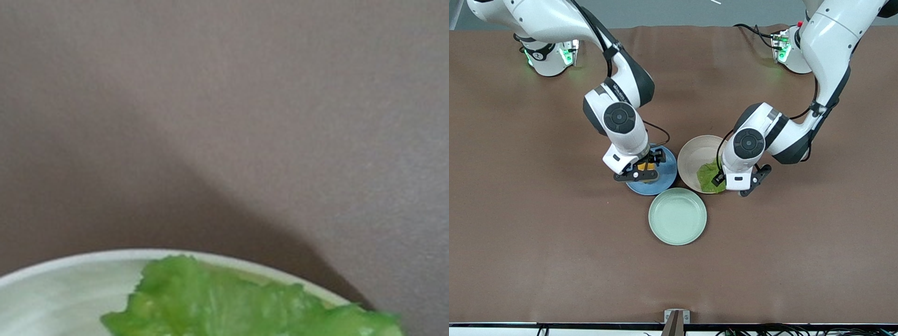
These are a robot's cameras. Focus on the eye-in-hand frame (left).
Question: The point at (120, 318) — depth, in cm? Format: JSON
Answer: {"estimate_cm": 17.4}

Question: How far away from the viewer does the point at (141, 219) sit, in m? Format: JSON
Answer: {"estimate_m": 0.203}

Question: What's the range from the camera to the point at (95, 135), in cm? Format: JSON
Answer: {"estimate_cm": 19.8}

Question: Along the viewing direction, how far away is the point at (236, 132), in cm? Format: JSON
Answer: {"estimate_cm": 19.8}

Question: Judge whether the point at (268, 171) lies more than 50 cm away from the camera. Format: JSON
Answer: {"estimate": false}

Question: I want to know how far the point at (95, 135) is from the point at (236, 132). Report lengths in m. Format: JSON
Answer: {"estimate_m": 0.045}

